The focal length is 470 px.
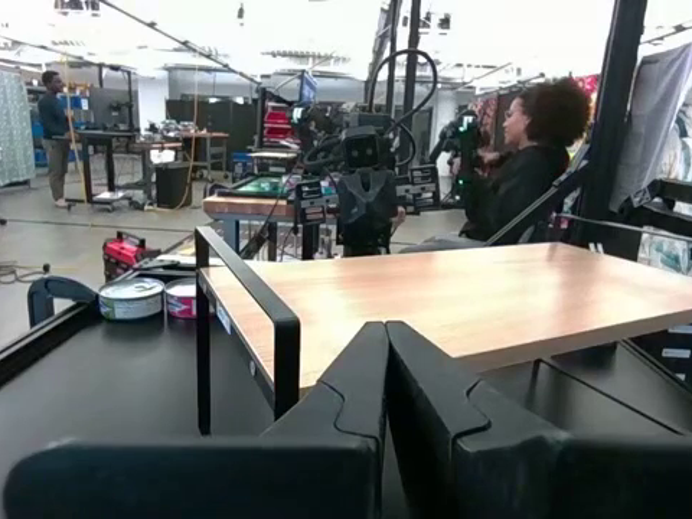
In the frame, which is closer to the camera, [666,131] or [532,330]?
[532,330]

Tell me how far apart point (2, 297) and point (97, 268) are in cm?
58.9

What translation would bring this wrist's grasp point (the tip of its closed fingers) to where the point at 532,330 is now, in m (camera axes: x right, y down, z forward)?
(0.104, 0.024, 0.175)

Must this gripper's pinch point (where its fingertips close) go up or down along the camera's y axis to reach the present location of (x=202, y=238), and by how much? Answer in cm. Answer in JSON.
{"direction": "up", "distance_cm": 3.5}

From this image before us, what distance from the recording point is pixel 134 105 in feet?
14.670

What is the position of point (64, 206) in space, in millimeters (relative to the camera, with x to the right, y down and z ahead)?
(-2984, -557, 4917)

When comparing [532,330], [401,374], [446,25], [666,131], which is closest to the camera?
[401,374]

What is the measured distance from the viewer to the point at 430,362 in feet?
0.263

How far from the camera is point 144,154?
15.177ft

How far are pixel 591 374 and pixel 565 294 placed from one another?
242mm

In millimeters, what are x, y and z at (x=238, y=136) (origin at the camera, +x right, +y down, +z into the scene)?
(-1026, -1175, 4463)

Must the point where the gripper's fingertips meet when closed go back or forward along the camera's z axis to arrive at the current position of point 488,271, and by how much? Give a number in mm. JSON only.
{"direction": "forward", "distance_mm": 304}

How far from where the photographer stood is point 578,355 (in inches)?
23.31

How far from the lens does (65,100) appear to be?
436.4 cm

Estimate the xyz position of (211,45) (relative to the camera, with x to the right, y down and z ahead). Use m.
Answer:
(-1.229, -1.950, 4.252)

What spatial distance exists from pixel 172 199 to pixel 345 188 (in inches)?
181.04

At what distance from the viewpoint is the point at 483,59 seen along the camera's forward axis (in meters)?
4.060

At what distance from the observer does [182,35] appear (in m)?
4.226

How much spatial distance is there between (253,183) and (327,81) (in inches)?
100.89

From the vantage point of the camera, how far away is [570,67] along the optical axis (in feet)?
13.188

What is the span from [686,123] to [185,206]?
4.360 metres

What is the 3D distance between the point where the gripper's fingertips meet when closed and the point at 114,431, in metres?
0.376

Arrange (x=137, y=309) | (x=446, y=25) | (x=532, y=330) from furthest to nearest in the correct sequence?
1. (x=446, y=25)
2. (x=137, y=309)
3. (x=532, y=330)

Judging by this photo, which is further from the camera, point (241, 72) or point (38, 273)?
point (241, 72)

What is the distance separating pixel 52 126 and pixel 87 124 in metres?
0.308

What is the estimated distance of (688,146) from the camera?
2.723 m

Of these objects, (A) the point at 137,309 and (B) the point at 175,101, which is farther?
(B) the point at 175,101
